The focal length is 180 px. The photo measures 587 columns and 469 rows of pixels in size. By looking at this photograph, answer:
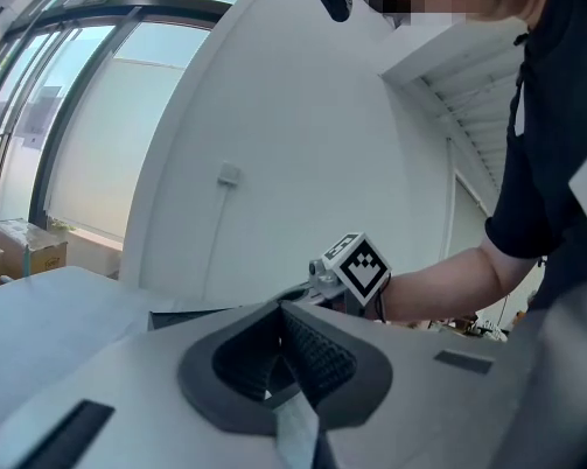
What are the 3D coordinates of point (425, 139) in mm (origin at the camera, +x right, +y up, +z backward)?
(1216, 823, -1282)

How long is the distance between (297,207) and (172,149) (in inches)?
24.95

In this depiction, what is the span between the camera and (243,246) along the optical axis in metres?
0.770

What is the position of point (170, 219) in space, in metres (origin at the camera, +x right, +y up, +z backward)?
(-0.513, 0.054, -0.635)

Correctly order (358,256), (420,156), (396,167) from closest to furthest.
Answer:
(358,256)
(396,167)
(420,156)

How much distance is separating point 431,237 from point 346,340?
1.787 metres

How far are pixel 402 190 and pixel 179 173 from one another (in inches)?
54.34

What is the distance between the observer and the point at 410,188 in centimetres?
120.2

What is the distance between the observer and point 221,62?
60.9 centimetres

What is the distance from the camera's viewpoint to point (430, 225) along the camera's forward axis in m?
1.364

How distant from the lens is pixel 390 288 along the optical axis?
9.61 inches

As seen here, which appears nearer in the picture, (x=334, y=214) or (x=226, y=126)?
(x=226, y=126)

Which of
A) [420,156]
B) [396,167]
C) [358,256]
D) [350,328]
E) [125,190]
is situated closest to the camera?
[350,328]

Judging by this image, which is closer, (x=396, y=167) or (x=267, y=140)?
(x=267, y=140)

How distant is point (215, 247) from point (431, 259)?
5.757 feet

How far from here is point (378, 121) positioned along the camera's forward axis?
1028 millimetres

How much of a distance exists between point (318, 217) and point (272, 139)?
0.452 m

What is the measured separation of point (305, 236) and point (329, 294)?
67.4 cm

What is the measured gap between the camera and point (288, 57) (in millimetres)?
740

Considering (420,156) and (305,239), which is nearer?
(305,239)

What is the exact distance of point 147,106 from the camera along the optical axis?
738 millimetres

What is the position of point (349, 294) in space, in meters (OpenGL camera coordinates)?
(0.068, -0.073, -0.207)

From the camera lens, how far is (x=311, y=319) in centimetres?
9.5
